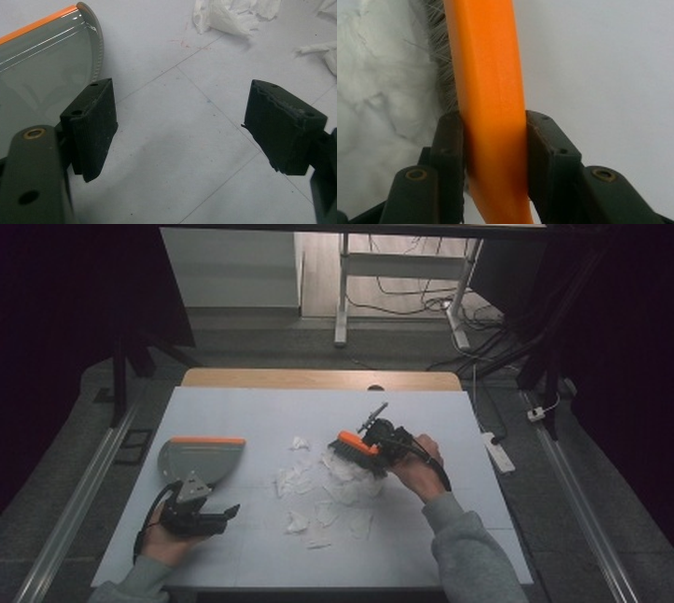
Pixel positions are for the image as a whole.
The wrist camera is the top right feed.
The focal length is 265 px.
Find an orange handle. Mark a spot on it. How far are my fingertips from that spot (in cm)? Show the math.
Where the fingertips would meet: at (490, 133), depth ≈ 11.2 cm
Orange handle: at (489, 64), depth ≈ 8.7 cm
Forward = object depth - fingertip depth = 8.7 - 11.2 = -2.5 cm
Right of the fingertips ≈ -0.3 cm
Down from the fingertips ≈ -2.4 cm
Straight-line distance = √(forward² + right² + down²) = √((-2.5)² + (-0.3)² + (-2.4)²) = 3.5 cm
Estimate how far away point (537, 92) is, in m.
0.17
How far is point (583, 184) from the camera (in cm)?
6.9
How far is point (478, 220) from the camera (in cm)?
15.9
